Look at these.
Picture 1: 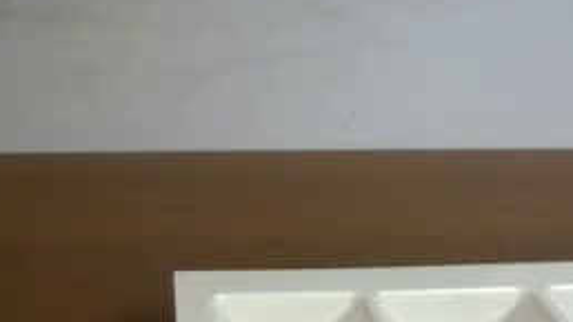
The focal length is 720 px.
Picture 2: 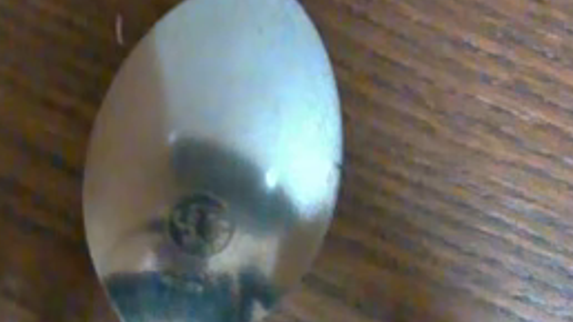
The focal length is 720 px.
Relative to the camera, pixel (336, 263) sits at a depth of 9 cm.
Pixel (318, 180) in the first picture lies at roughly 58 cm from the camera.
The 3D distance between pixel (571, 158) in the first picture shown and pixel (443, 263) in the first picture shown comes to 23 cm.
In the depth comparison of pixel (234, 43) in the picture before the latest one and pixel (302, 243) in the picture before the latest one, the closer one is pixel (302, 243) in the picture before the latest one.
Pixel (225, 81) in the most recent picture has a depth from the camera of 8 cm.
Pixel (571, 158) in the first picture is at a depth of 65 cm.
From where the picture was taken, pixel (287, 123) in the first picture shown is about 62 cm away.
